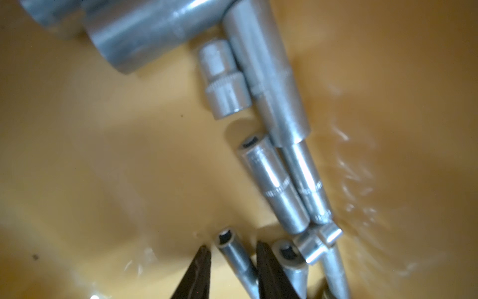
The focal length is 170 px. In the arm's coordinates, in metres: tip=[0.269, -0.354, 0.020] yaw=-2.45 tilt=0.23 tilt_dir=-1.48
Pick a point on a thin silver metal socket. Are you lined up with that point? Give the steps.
Thin silver metal socket: pixel (234, 256)
Going straight down, the gripper lands at: (236, 245)
Error right in the image: about -0.002 m
Error up in the image: about 0.003 m
Image right, in the arm's axes = (cos(yaw), sin(yaw)) = (cos(-2.45), sin(-2.45)) = (-0.770, -0.638)
Image up, in the arm's axes = (-sin(yaw), cos(yaw)) = (0.638, -0.770)
Move = error right * image right + error up * image up = -0.002 * (-0.770, -0.638) + 0.003 * (0.638, -0.770) = (0.003, -0.001) m
New position = tip + move = (0.269, -0.354) + (0.003, -0.001) = (0.272, -0.355) m
Distance to move = sqrt(0.003^2 + (-0.001)^2) = 0.003 m
Lined up (within 0.02 m)? 0.003 < 0.02, so yes
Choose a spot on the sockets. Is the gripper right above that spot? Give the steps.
Sockets: pixel (273, 186)
Going straight down, the gripper lands at: (236, 245)
Error right in the image: about 0.015 m
Error up in the image: about 0.039 m
Image right, in the arm's axes = (cos(yaw), sin(yaw)) = (cos(-2.45), sin(-2.45)) = (-0.770, -0.638)
Image up, in the arm's axes = (-sin(yaw), cos(yaw)) = (0.638, -0.770)
Move = error right * image right + error up * image up = 0.015 * (-0.770, -0.638) + 0.039 * (0.638, -0.770) = (0.013, -0.040) m
New position = tip + move = (0.269, -0.354) + (0.013, -0.040) = (0.282, -0.394) m
Distance to move = sqrt(0.013^2 + (-0.040)^2) = 0.042 m
Lined up (within 0.02 m)? 0.042 >= 0.02, so no
